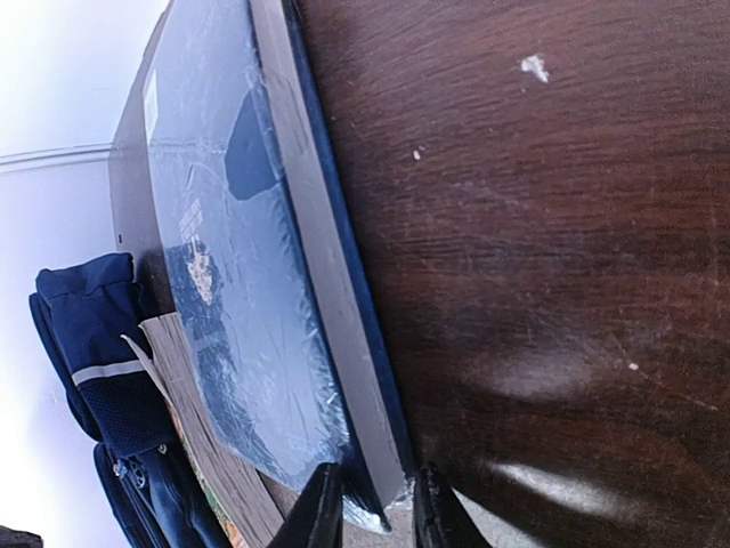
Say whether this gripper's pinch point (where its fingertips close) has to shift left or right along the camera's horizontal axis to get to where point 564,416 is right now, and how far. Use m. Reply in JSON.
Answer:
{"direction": "right", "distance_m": 0.036}

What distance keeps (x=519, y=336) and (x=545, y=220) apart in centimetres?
2.3

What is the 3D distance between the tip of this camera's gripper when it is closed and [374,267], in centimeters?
5.6

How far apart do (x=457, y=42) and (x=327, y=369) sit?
0.246 feet

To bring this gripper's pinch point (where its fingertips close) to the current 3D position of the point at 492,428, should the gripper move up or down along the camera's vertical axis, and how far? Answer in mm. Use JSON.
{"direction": "up", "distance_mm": 20}

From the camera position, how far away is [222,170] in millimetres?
107

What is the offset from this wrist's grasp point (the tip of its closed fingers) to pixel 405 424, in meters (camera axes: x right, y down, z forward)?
(0.007, -0.015, 0.004)

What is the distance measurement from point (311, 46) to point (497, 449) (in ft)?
0.39

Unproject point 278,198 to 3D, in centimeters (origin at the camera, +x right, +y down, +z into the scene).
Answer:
(-2.1, -1.7, 8.6)

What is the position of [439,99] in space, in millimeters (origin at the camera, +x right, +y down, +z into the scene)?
(14, -35, 74)

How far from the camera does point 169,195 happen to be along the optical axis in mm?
158

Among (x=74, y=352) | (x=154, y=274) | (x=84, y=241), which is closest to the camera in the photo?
(x=74, y=352)

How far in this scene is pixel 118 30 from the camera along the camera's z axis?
25.9 cm

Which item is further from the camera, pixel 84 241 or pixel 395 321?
pixel 84 241

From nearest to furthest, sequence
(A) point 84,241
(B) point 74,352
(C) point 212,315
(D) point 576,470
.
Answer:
(D) point 576,470 → (C) point 212,315 → (B) point 74,352 → (A) point 84,241

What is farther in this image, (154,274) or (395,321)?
(154,274)

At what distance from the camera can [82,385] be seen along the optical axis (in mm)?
258

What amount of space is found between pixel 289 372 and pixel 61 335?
30.6 cm

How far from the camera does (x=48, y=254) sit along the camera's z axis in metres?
0.57

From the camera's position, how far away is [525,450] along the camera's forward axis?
0.237ft

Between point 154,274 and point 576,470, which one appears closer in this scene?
point 576,470

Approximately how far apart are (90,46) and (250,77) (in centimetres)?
35.0

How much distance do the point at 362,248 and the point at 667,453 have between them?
84 millimetres

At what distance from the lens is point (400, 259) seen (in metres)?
0.09

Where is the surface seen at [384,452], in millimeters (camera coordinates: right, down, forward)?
(4, 45, 88)

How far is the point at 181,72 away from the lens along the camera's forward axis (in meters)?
0.13

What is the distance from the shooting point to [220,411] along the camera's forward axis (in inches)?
6.43
